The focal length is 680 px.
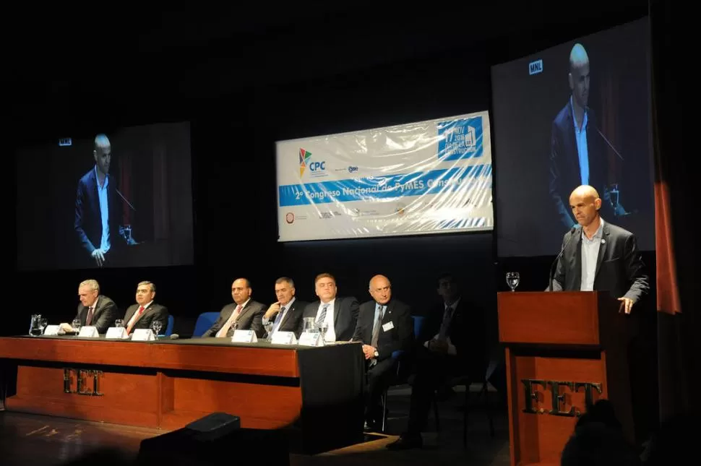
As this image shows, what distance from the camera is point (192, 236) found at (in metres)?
7.24

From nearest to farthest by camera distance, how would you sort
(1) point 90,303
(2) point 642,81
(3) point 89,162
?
(2) point 642,81 < (1) point 90,303 < (3) point 89,162

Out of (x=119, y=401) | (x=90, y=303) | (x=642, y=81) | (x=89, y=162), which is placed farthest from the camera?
(x=89, y=162)

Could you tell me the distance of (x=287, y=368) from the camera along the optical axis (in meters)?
4.07

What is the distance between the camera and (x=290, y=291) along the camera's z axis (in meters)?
5.51

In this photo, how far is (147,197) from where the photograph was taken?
7.39 meters

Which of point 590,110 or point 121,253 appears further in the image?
point 121,253

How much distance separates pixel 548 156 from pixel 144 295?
11.8 feet

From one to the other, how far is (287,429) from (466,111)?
3244 mm

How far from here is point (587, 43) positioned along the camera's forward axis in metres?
4.61

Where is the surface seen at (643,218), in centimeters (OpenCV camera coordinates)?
(181, -9, 422)

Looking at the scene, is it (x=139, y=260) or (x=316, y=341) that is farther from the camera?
(x=139, y=260)

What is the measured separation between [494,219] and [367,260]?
5.32 ft

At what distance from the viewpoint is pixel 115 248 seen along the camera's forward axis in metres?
7.51

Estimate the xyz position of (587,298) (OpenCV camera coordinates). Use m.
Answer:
(1.01, 0.28, 2.92)

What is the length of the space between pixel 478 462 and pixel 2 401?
4.40 meters

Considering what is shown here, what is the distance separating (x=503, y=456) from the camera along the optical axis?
3.93 meters

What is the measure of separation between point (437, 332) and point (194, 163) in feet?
11.3

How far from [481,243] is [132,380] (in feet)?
10.2

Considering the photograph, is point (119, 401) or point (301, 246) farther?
point (301, 246)

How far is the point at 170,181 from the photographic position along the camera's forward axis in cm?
732

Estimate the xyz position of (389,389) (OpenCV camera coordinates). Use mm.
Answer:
(378, 1504, 6543)

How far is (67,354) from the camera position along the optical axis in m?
5.34
